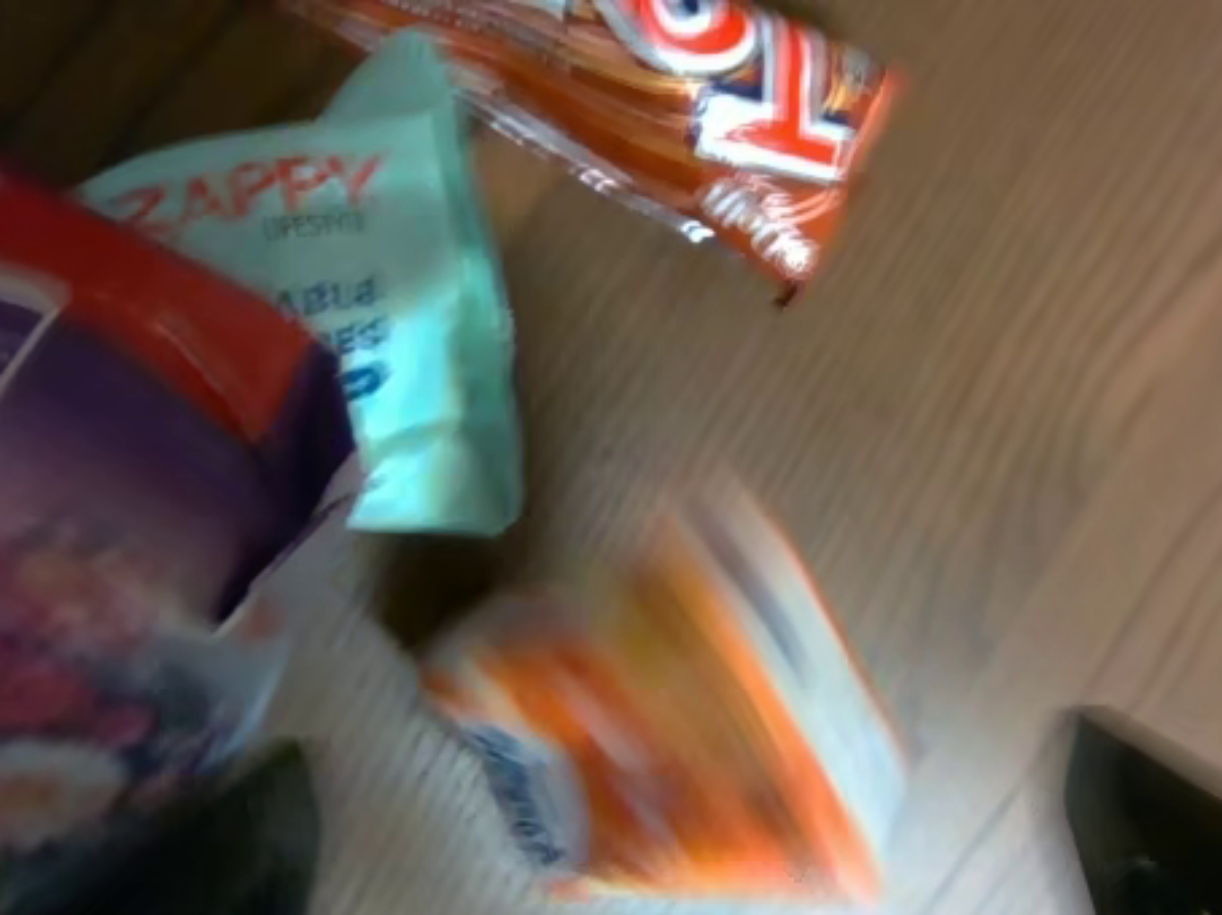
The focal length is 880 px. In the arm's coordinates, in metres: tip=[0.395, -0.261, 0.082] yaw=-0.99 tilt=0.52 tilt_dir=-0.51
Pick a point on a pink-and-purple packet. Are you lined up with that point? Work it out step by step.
Pink-and-purple packet: at (87, 442)
Spot straight below the gripper: (461, 571)
Offset right in the image ≈ -0.049 m
Offset up in the image ≈ 0.043 m
Image right, in the arm's axes = (cos(yaw), sin(yaw)) = (cos(-0.99), sin(-0.99)) = (0.549, -0.836)
Image up, in the arm's axes = (-sin(yaw), cos(yaw)) = (0.836, 0.549)
Move = offset right · image right + offset up · image up = -0.049 · (0.549, -0.836) + 0.043 · (0.836, 0.549) = (0.009, 0.065) m
Goal = tip + move = (0.395, -0.261) + (0.009, 0.065) = (0.404, -0.196) m
Length of the move = √(0.009² + 0.065²) = 0.066 m
Lined up (within 0.02 m)? 0.066 ≥ 0.02, so no
